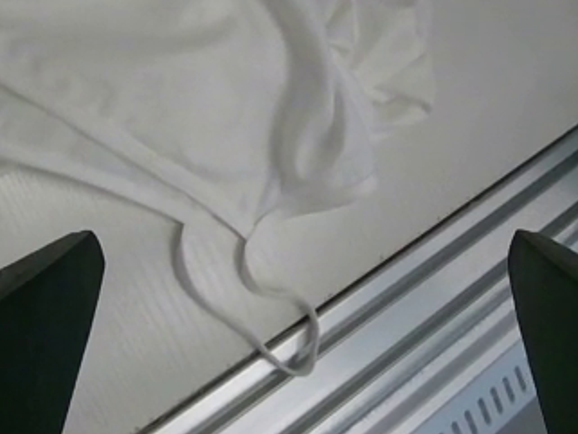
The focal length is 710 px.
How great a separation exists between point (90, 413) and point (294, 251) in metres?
0.12

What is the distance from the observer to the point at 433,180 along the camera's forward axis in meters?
0.41

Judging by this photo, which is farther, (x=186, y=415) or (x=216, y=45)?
(x=186, y=415)

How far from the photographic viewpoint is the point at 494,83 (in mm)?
425

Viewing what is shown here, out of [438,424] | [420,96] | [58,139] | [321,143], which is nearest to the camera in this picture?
[58,139]

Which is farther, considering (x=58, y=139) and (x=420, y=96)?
(x=420, y=96)

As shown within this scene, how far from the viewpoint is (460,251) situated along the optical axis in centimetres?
41.4

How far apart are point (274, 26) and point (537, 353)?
8.51 inches

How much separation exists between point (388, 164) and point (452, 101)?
0.198 feet

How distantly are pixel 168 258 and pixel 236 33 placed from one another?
0.358 ft

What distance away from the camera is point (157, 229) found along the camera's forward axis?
1.092ft

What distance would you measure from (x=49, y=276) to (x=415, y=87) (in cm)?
27.6

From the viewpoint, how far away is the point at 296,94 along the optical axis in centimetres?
32.7

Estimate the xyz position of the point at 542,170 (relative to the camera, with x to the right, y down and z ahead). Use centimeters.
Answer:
(16.3, -3.0, 44.6)

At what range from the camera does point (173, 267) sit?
33.7 centimetres

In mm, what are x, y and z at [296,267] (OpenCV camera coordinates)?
(4, 25, 367)

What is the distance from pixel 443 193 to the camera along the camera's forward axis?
410 mm

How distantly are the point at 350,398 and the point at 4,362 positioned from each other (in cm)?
29.5

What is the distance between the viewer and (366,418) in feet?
1.27

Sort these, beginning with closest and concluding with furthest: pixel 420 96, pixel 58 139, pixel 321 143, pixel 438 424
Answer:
1. pixel 58 139
2. pixel 321 143
3. pixel 420 96
4. pixel 438 424

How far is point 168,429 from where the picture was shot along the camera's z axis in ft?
1.11

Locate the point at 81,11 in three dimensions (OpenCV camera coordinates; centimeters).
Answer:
(-9.0, -8.9, 30.4)

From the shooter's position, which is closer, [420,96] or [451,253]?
[420,96]
